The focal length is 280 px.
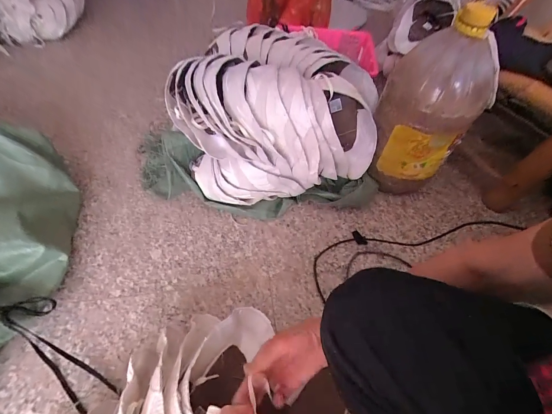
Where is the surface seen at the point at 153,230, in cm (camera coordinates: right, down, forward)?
(-28.4, 5.5, 64.0)

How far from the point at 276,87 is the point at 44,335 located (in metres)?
0.615

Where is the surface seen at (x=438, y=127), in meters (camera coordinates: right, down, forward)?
(0.336, -0.164, 0.573)

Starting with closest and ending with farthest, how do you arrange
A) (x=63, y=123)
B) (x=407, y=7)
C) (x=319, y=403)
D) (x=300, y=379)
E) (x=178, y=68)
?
(x=300, y=379) < (x=319, y=403) < (x=178, y=68) < (x=63, y=123) < (x=407, y=7)

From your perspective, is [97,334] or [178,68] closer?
[97,334]

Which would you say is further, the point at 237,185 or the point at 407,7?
the point at 407,7

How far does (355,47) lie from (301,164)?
899mm

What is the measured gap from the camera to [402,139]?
2.067ft

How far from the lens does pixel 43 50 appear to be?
3.300ft

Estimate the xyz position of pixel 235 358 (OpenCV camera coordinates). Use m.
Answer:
(-0.070, 0.261, 0.477)

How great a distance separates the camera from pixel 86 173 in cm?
71.7

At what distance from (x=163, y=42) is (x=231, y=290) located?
1097 mm

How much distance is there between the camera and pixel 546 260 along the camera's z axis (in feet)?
0.826

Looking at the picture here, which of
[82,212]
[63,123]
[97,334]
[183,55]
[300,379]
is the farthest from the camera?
[183,55]

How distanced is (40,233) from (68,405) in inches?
11.70

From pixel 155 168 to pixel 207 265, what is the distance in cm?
30.7

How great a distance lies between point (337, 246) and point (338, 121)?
0.954 feet

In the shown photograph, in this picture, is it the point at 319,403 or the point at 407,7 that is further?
the point at 407,7

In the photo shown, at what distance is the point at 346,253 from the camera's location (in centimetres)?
64.2

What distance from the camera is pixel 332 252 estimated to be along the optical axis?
63.7 centimetres

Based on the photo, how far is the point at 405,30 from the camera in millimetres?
985

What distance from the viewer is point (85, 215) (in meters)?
0.645

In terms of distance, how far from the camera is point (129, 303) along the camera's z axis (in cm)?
54.6
